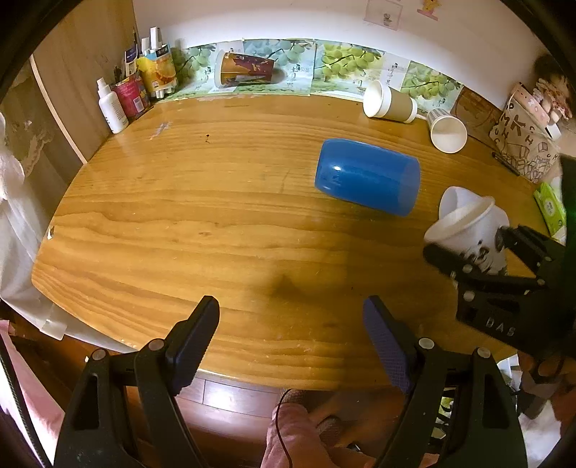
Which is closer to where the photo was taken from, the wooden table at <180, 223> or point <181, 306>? Point <181, 306>
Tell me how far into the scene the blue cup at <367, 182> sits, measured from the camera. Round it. Approx. 19 cm
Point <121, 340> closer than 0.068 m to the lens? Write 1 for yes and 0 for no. 0
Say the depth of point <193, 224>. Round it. Approx. 22 cm
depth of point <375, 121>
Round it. Approx. 32 cm
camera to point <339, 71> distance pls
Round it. Approx. 37 cm
